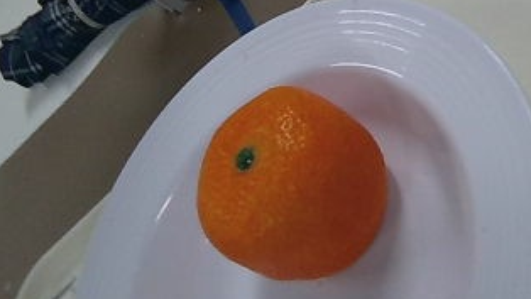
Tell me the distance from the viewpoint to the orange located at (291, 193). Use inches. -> around 10.5 inches
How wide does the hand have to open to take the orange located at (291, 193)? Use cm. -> around 7.0 centimeters
